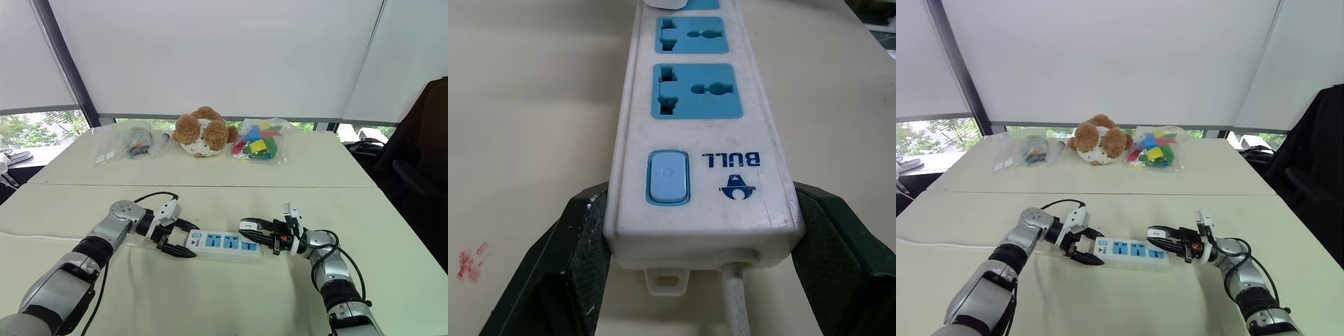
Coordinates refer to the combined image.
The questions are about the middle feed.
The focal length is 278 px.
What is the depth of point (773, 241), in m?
0.076
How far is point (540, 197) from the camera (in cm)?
9.9
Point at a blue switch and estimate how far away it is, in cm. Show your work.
Pixel: (668, 177)
Opposite edges: (646, 177), (689, 177)
Size in pixels = 689 - 646 = 43 px
Physical size ≈ 1.2 cm
Distance from the camera = focal length * physical size / size in pixels = 278 * 1.2 / 43 = 7.8 cm
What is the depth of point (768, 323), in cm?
7.8
